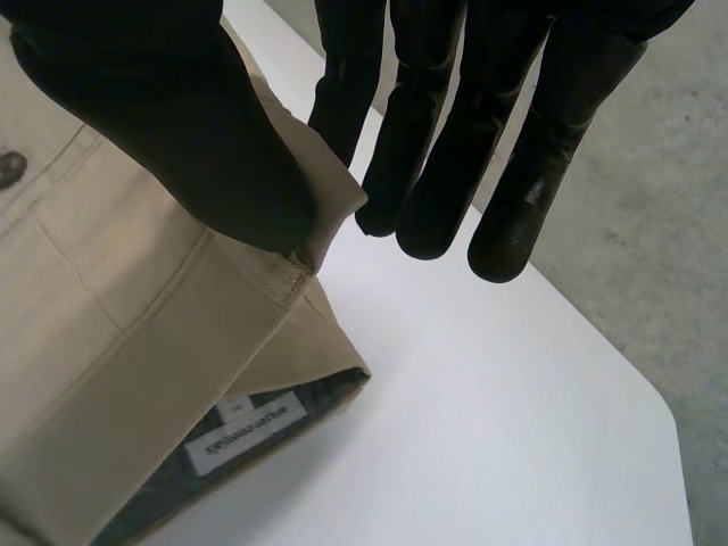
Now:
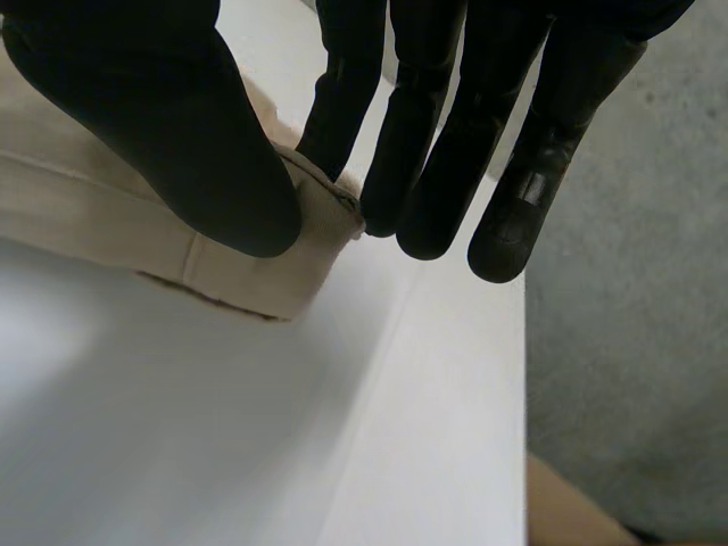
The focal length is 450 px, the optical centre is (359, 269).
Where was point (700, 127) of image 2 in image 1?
out of view
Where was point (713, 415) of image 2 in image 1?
out of view
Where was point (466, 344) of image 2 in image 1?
out of view
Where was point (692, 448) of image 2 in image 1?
out of view
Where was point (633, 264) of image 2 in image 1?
out of view
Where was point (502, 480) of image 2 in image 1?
out of view
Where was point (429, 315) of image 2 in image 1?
out of view
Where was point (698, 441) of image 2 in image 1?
out of view
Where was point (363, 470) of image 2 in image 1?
out of view
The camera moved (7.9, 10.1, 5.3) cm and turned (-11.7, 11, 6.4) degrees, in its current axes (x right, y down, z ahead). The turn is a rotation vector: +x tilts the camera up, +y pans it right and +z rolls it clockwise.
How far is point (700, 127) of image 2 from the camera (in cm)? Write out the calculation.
Same point in image 1: out of view, so can't triangulate
Estimated depth ≈ 56.2 cm
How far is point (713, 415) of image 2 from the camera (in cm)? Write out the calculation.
Same point in image 1: out of view, so can't triangulate
Estimated depth ≈ 76.9 cm
